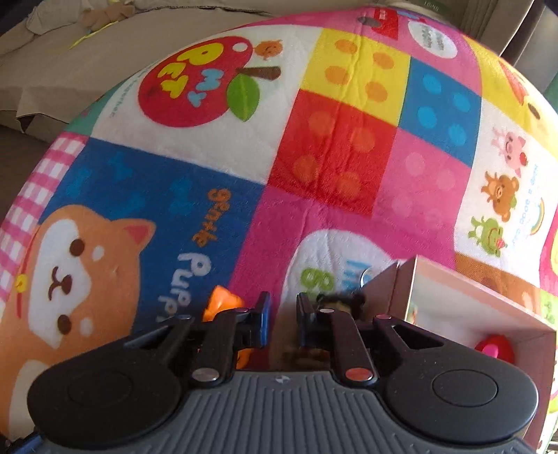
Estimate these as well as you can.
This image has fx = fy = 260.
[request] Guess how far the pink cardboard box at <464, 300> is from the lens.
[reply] 14.5 centimetres
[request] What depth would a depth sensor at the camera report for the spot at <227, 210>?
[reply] 20.3 centimetres
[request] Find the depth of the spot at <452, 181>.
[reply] 22.1 centimetres
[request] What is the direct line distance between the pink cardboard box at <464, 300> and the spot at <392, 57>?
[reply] 23.7 centimetres
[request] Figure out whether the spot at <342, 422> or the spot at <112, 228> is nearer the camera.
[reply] the spot at <342, 422>
